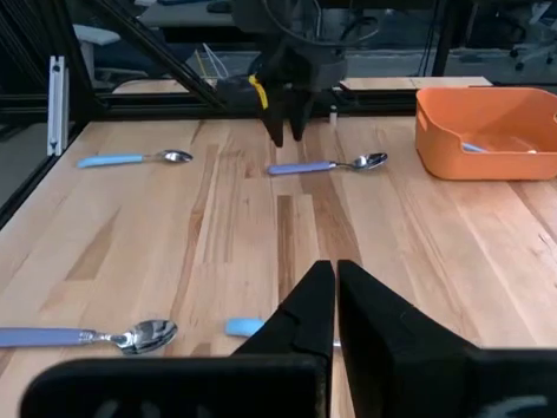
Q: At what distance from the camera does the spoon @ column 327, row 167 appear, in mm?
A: 530
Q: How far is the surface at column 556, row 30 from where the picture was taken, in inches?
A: 120
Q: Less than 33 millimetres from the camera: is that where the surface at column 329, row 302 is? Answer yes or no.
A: no
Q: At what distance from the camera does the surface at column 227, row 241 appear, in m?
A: 0.42
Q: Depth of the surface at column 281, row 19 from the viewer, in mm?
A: 394
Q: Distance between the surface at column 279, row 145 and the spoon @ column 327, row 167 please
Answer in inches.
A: 3
